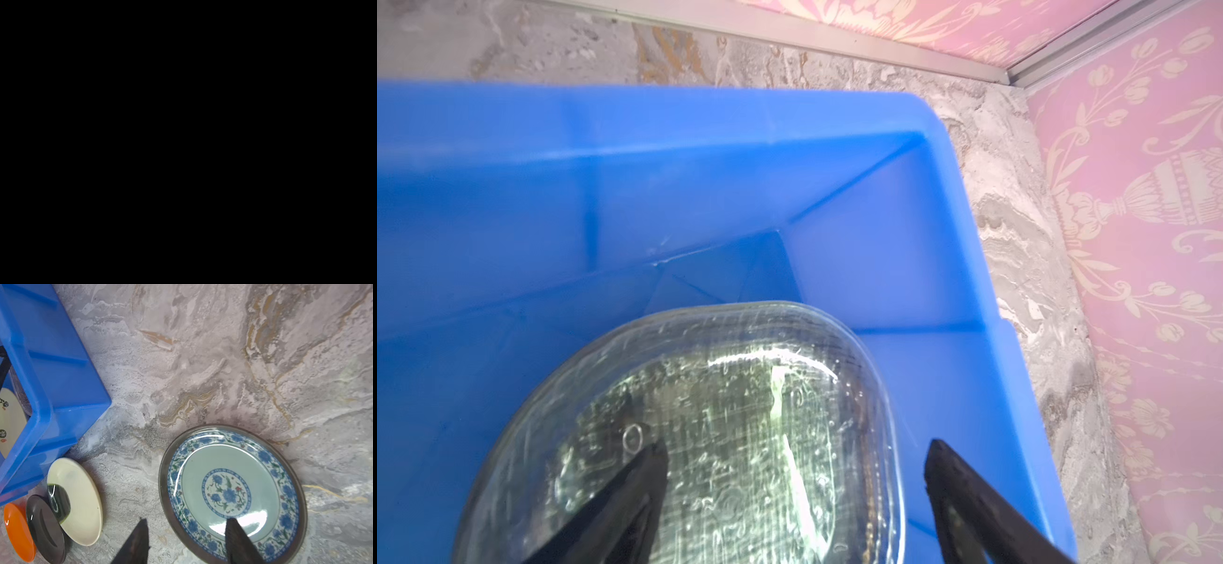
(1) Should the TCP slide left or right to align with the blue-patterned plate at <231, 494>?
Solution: Right
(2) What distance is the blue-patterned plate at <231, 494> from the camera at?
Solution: Approximately 0.198 metres
